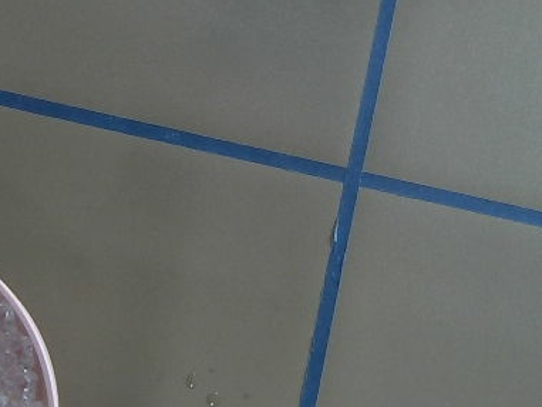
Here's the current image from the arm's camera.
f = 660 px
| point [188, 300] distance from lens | 41.5 centimetres. |
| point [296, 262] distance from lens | 42.6 centimetres. |
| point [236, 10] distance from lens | 44.3 centimetres. |
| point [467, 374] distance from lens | 43.0 centimetres. |
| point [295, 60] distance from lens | 44.3 centimetres. |
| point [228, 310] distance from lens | 41.7 centimetres. |
